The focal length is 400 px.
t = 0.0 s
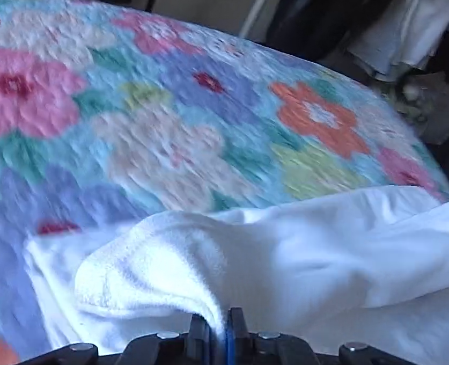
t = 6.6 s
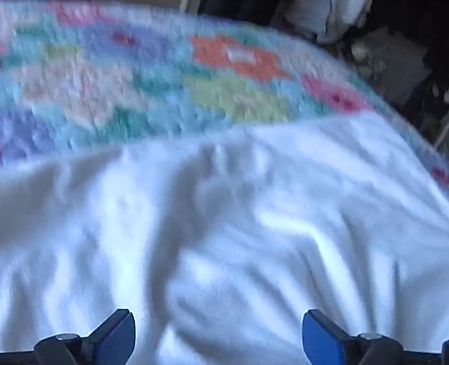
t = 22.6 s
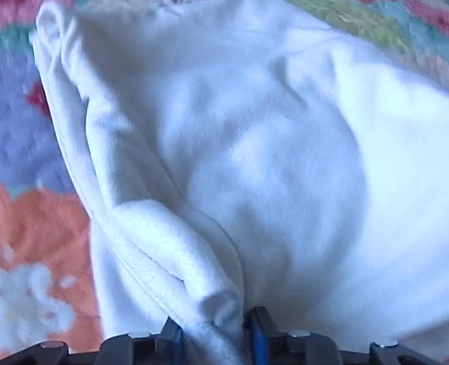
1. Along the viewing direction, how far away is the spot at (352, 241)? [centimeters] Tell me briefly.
Depth: 18.9 centimeters.
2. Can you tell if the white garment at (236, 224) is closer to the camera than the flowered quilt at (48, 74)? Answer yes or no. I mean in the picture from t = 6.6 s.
yes
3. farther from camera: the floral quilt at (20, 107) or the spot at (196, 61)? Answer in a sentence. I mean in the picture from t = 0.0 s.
The spot at (196, 61) is further away.
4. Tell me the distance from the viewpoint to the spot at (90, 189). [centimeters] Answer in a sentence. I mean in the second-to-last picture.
I'd estimate 26.7 centimeters.
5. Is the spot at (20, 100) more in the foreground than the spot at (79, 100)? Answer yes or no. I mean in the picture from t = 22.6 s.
no
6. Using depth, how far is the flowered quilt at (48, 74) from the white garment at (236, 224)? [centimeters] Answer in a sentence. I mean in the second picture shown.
My estimate is 29.1 centimeters.
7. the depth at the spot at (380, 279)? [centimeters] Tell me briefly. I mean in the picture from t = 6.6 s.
About 28.5 centimeters.
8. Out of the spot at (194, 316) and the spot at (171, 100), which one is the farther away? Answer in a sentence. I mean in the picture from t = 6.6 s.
It's the spot at (171, 100).
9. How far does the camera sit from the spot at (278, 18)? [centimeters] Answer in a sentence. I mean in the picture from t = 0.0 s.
It's 95.7 centimeters away.
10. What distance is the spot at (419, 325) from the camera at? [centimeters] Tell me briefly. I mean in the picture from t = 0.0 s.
34.4 centimeters.
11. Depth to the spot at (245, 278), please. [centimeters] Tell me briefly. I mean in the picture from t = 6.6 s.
Roughly 24.2 centimeters.
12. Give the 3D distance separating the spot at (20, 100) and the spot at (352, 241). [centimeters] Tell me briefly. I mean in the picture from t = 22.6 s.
Estimated: 23.7 centimeters.
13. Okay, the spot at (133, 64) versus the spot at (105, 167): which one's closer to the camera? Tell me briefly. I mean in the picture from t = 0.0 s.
The spot at (105, 167).
